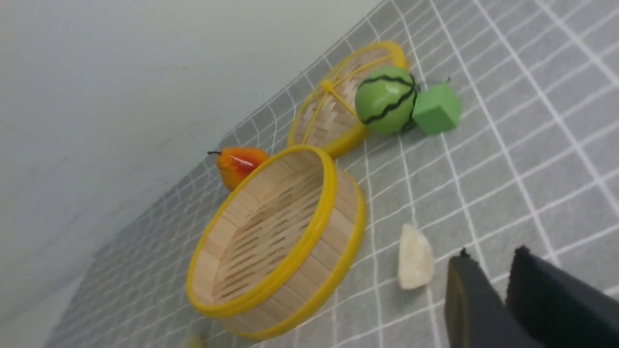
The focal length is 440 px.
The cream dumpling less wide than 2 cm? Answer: No.
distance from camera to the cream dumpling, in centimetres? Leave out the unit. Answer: 37.1
